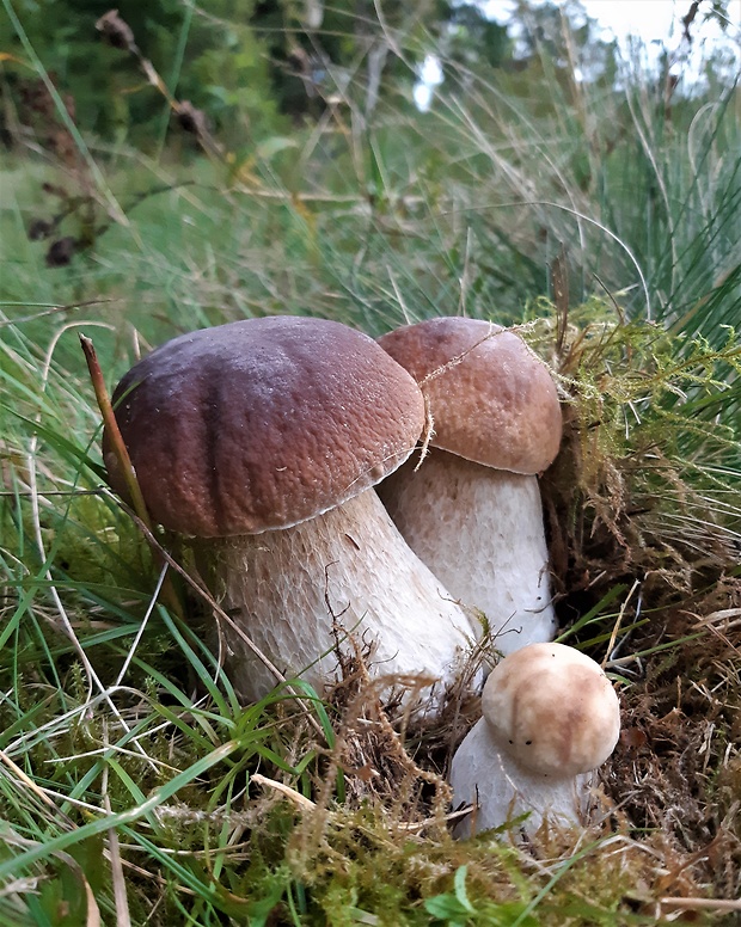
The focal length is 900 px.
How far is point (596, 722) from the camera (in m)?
0.231
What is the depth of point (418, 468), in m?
0.322
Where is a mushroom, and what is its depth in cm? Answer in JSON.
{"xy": [289, 492], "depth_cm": 25.2}
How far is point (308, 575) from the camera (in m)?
0.284
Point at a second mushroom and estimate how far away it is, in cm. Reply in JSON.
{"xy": [479, 471], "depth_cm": 31.4}
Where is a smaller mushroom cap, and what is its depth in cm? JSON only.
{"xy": [482, 391], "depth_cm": 29.7}
